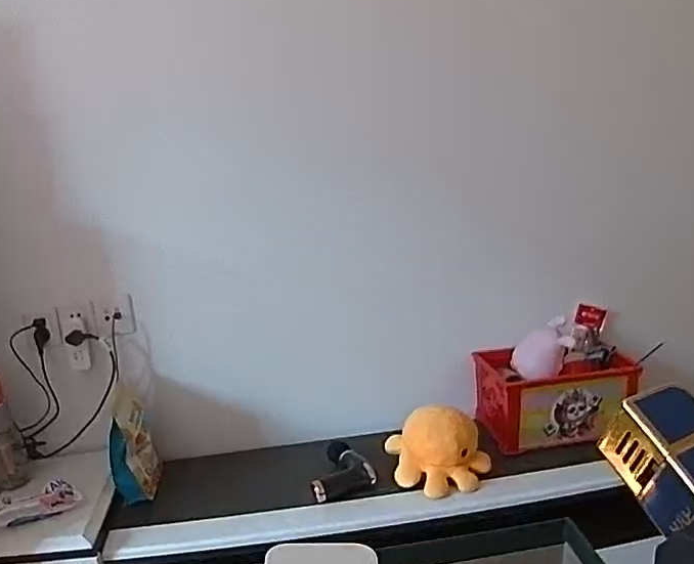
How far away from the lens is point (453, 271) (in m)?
1.39

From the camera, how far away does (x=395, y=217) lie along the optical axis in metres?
1.35

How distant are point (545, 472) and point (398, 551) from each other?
0.88 meters

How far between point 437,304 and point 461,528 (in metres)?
0.52

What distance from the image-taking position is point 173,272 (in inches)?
51.35

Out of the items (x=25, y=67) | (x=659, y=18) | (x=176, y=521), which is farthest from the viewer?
(x=659, y=18)

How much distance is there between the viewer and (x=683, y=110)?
141.0cm

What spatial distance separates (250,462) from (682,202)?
1.23m

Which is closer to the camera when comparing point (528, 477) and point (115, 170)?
point (528, 477)

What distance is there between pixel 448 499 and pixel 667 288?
0.84m

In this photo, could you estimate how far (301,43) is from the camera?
1.28 metres

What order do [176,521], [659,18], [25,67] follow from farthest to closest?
[659,18] → [25,67] → [176,521]

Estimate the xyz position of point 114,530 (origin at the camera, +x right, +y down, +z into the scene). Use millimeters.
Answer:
(-441, 452, 1058)

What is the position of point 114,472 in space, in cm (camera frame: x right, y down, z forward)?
(-46.0, 36.0, 113.8)

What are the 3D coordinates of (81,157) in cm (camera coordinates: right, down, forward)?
(-54.8, -28.8, 124.1)

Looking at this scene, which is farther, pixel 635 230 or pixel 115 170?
pixel 635 230

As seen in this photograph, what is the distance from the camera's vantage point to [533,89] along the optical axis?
4.448 ft

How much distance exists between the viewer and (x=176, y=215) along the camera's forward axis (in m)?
1.29

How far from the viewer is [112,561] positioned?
0.98 m

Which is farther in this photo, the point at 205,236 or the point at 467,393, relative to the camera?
the point at 467,393

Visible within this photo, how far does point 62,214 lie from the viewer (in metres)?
1.25

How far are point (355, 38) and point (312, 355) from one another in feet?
2.30

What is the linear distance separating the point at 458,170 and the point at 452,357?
42.2cm
